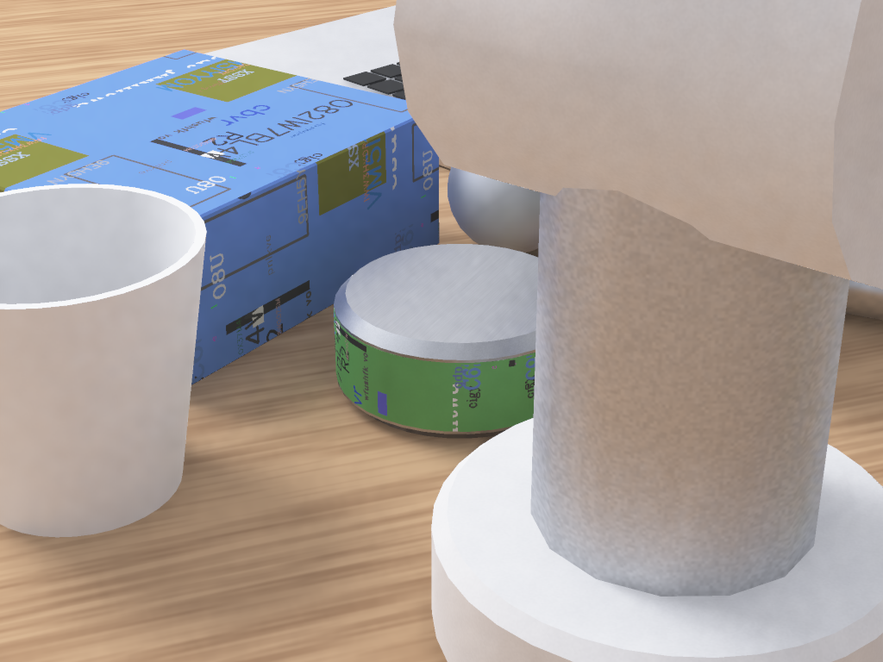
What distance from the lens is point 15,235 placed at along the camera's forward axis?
464 millimetres

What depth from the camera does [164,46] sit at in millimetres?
880

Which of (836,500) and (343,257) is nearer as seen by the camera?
(836,500)

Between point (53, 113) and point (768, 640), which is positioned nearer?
point (768, 640)

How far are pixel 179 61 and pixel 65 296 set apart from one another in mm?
207

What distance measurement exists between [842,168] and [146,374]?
216 mm

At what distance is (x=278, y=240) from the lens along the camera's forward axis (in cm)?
53.6

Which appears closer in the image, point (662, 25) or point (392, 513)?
point (662, 25)

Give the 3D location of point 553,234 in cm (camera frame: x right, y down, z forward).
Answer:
(2.5, -2.2, 34.1)

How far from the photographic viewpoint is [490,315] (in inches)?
19.24

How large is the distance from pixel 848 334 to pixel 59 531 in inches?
11.43

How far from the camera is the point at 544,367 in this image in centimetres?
36.0

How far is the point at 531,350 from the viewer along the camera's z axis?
475 mm

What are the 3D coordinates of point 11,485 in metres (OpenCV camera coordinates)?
(-0.123, 0.044, 0.429)

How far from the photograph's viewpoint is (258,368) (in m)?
0.530

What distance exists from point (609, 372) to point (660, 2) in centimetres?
8.8

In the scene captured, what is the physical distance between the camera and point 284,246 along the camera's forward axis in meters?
0.540

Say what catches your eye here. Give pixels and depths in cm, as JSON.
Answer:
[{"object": "cup", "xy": [94, 353], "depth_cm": 40.4}, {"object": "box", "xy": [250, 176], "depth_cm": 53.1}]
